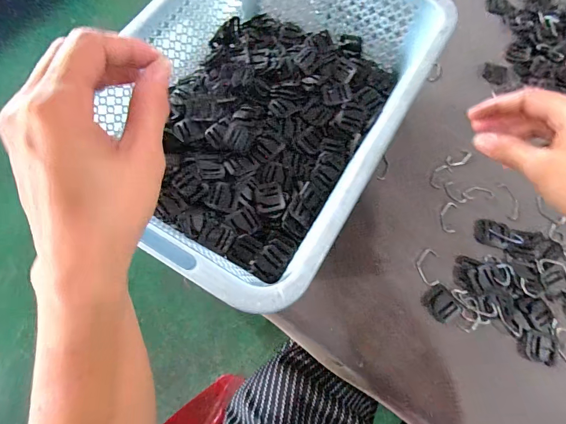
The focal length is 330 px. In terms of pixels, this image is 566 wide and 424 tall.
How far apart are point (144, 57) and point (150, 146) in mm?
51

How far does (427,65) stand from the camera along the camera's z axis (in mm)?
333

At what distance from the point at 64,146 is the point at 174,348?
2.927ft

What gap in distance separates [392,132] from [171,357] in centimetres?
86.6

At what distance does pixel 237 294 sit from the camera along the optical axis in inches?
9.88

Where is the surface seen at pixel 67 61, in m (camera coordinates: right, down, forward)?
(-0.095, -0.066, 0.146)

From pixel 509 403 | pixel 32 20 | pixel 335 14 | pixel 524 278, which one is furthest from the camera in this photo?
pixel 32 20

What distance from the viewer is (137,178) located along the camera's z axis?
6.44 inches

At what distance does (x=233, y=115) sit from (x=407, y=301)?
0.290 metres

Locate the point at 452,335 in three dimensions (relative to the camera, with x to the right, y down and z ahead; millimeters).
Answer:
(178, 130, 350)

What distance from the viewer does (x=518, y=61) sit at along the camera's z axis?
1.542 feet

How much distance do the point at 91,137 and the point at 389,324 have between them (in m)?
0.329

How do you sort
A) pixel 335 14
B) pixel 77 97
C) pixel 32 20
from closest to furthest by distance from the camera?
pixel 77 97 < pixel 335 14 < pixel 32 20

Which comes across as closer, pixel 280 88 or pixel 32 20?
pixel 280 88

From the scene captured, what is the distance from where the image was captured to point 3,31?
5.045 feet

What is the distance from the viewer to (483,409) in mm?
326

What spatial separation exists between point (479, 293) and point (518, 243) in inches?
3.00

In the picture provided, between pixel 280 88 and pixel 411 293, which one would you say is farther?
pixel 280 88

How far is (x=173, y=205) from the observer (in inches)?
14.28

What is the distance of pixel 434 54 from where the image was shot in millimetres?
340

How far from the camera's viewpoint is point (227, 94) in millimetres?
406

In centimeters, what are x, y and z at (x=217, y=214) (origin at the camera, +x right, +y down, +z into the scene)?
(-7.0, 0.3, 35.7)

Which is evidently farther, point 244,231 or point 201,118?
point 201,118
